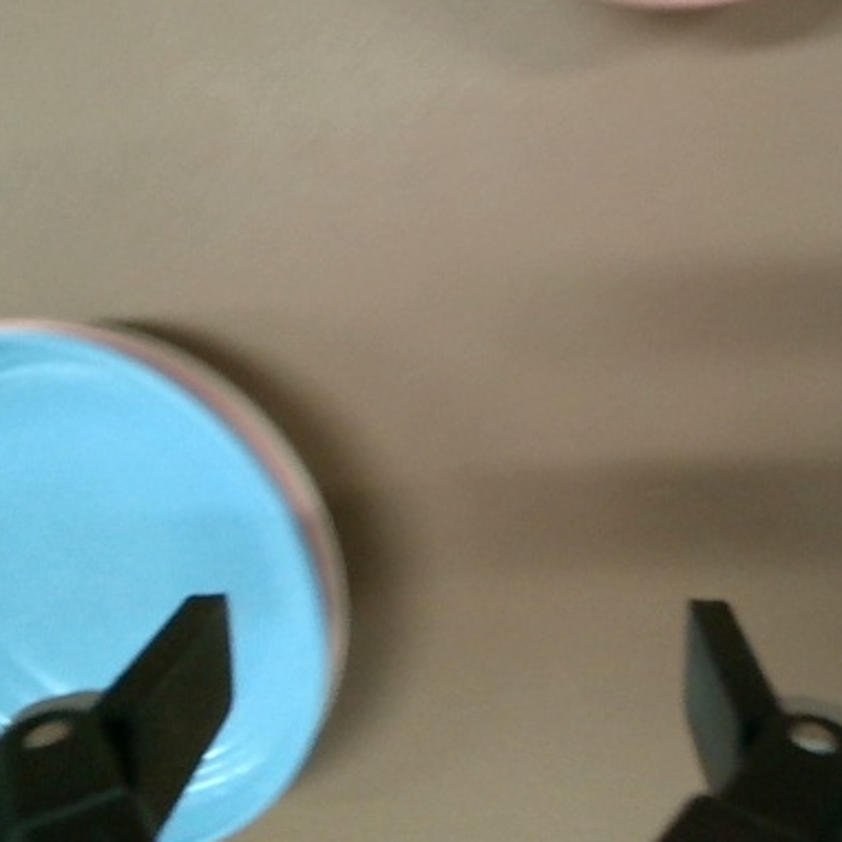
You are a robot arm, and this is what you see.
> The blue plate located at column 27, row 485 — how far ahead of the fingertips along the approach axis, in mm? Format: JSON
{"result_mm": 152}
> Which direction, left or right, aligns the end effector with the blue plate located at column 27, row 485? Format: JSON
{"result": "left"}
